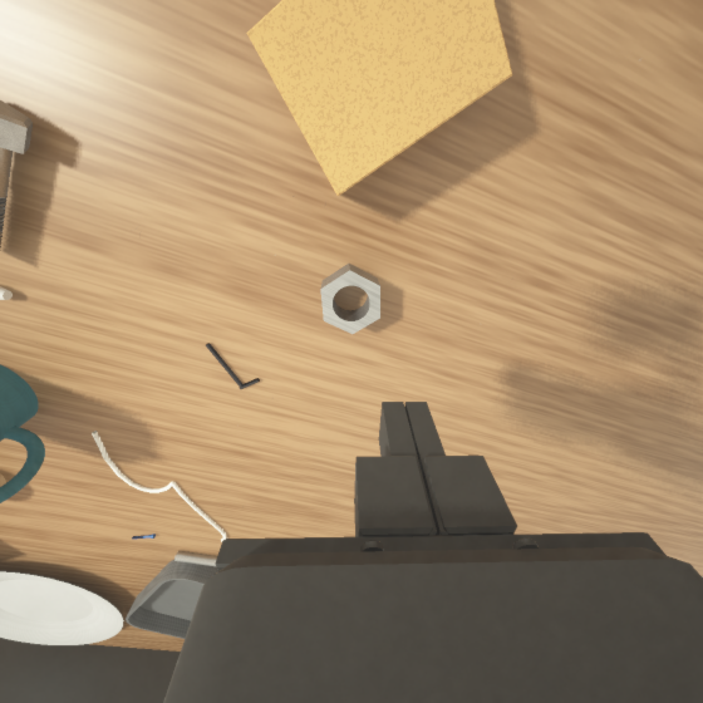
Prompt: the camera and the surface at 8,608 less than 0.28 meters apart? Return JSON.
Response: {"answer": false}

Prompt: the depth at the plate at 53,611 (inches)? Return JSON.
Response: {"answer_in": 17}

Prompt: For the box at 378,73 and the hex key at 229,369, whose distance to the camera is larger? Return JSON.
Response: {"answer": "hex key"}

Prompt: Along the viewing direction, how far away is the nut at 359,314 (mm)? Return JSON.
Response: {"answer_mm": 208}

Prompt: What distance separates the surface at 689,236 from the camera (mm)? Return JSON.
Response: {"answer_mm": 201}

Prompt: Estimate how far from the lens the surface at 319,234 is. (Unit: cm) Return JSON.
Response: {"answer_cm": 19}

